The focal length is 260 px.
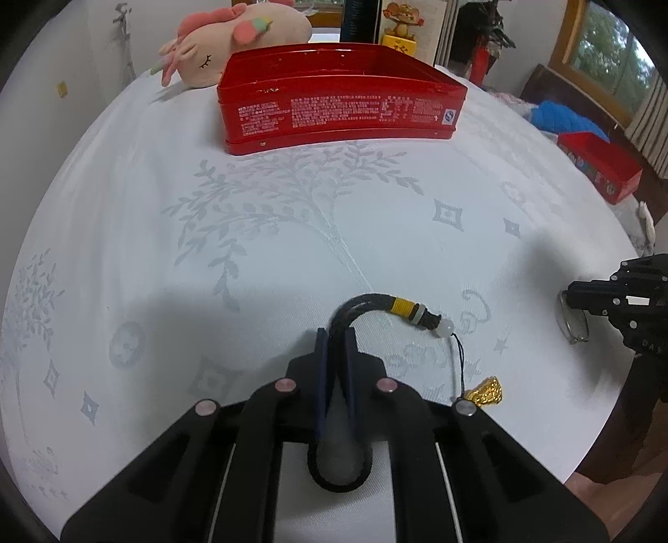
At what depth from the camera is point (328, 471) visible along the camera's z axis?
9.2cm

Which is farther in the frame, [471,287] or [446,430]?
[471,287]

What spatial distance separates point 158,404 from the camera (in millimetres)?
101

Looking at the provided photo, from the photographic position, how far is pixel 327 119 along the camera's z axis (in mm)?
198

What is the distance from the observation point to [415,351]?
12.5 cm

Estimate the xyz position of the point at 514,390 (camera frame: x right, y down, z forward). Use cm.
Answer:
(10.6, 6.8, 11.2)

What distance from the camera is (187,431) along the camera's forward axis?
5.2 centimetres

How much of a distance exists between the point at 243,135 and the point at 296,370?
0.20m

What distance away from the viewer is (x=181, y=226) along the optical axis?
0.524 feet

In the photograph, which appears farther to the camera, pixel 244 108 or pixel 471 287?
pixel 244 108

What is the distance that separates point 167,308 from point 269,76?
14.86 inches

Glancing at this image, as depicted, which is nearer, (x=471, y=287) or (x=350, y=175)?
(x=471, y=287)

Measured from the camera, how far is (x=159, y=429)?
94 mm

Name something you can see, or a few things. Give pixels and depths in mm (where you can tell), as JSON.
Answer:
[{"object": "worktop", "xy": [251, 251], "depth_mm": 151}, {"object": "limp black cord", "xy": [368, 303]}]

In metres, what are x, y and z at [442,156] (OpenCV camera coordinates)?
(0.106, -0.117, 0.220)

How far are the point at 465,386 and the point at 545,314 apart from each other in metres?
0.09

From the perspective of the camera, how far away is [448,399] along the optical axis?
0.366 ft

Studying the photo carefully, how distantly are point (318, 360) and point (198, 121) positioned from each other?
320 mm
